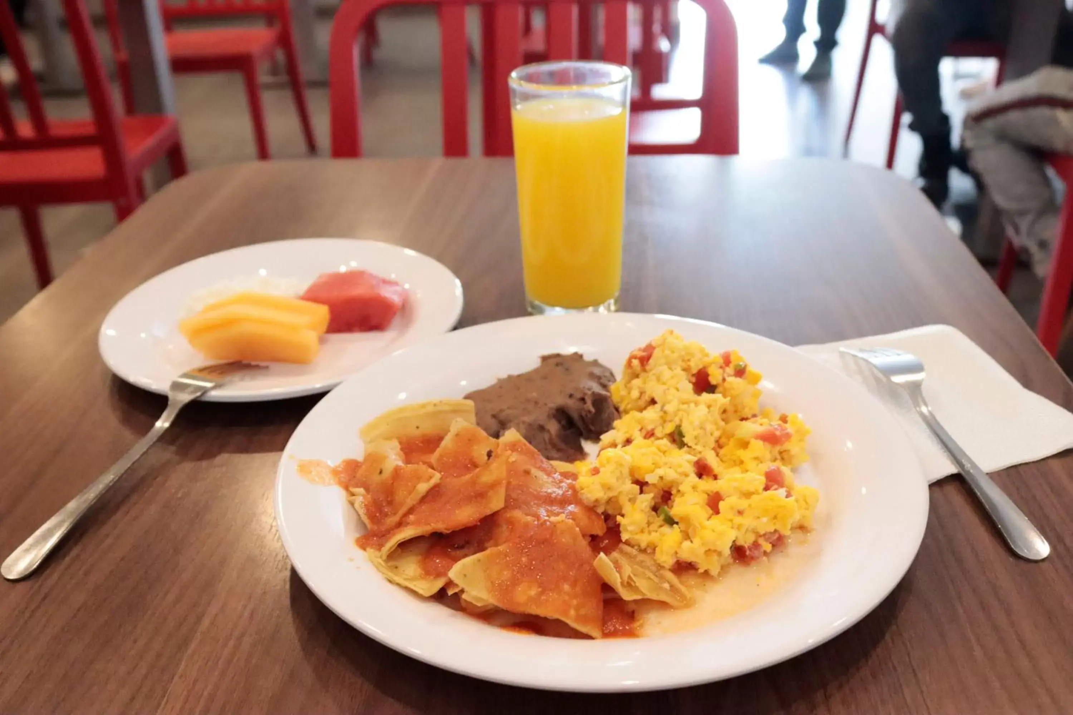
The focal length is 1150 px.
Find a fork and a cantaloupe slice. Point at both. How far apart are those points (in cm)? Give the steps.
Fork: pixel (969, 469), depth ≈ 49.9 cm
Cantaloupe slice: pixel (255, 315), depth ≈ 59.4 cm
Difference across the image ≈ 34.1 cm
Depth difference = 59.4 - 49.9 = 9.5 cm
Distance = √(difference across the image² + depth difference²) = √(34.1² + 9.5²) = 35.4 cm
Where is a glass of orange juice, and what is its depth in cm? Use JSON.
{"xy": [570, 181], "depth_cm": 64.5}
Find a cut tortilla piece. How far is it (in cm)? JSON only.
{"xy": [537, 573], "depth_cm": 43.9}
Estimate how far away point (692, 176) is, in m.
0.848
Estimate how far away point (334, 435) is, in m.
0.517
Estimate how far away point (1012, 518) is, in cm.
47.3
